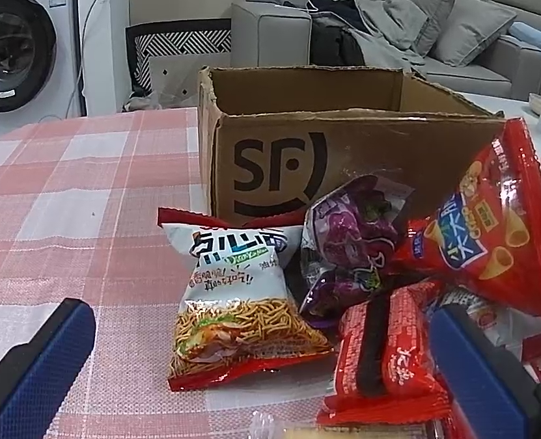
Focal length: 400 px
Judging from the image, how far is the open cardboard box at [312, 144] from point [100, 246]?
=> 224 millimeters or so.
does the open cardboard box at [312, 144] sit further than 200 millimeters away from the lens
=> Yes
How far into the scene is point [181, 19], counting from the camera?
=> About 2241 millimeters.
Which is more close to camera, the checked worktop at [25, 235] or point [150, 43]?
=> That's the checked worktop at [25, 235].
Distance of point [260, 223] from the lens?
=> Roughly 298 millimeters.
